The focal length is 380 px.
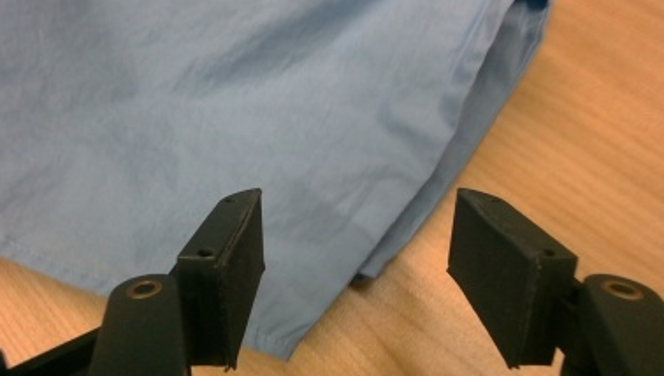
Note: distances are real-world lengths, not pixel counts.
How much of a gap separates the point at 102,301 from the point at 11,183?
6.3 cm

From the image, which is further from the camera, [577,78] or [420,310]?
[577,78]

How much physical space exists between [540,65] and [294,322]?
0.518 feet

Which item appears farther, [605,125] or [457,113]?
[605,125]

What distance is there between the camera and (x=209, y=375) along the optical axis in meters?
0.13

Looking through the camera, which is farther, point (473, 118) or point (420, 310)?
point (473, 118)

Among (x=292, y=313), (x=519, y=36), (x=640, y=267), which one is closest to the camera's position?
(x=292, y=313)

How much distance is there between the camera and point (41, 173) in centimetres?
15.0

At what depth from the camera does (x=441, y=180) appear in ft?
0.48

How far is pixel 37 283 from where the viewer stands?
5.39 inches

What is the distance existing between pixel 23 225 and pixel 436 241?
15.2cm

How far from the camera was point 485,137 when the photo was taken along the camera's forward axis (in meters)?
0.16

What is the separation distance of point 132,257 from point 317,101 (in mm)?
93

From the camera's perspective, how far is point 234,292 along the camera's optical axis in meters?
0.07

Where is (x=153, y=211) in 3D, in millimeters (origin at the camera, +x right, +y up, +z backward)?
(-66, -9, -139)

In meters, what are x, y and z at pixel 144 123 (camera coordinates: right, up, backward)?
(-0.080, 0.028, -0.162)

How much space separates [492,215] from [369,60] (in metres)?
0.10

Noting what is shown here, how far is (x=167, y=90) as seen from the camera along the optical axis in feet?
0.55

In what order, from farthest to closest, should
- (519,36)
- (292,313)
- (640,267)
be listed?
(519,36) > (640,267) > (292,313)

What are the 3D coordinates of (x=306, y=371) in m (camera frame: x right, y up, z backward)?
(-0.009, -0.062, -0.127)

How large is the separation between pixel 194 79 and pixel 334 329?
12.0 centimetres

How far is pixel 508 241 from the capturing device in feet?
0.25

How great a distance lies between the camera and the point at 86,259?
129mm
